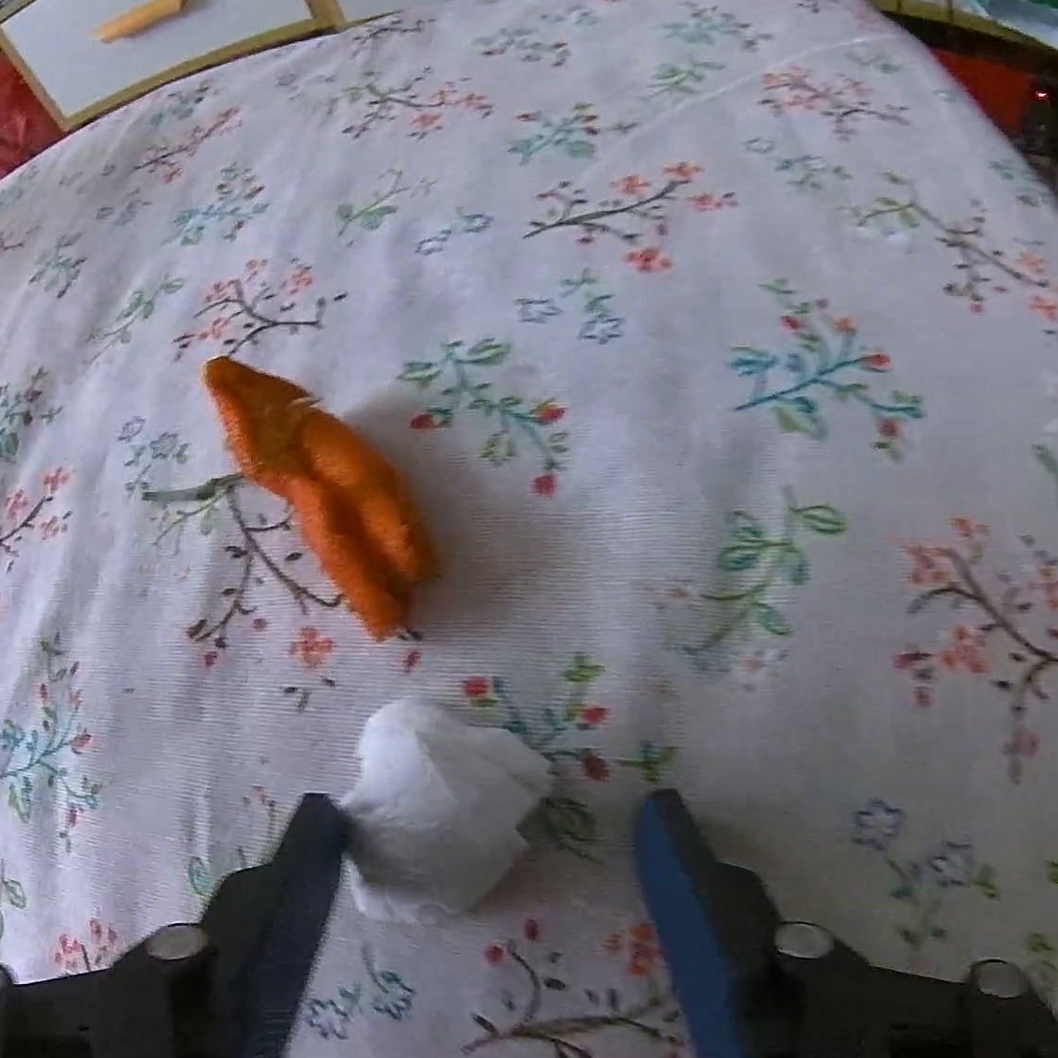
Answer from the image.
<question>A scan reads the image's pixels row by row starting from the top. Which does it reach first, the orange peel or the crumpled white tissue?</question>
<answer>The orange peel.</answer>
<question>After exchanging the two side halves of this picture, would the right half contain the thin twig?</question>
<answer>Yes.</answer>
<question>In the camera's image, would moving the thin twig straight to the right head it toward the crumpled white tissue?</question>
<answer>Yes.</answer>
<question>Is more or less of the orange peel found on the photo's left half than on its right half?</question>
<answer>More.</answer>
<question>Rotating the image by a full turn, which half holds the orange peel, left or right?</question>
<answer>Left.</answer>
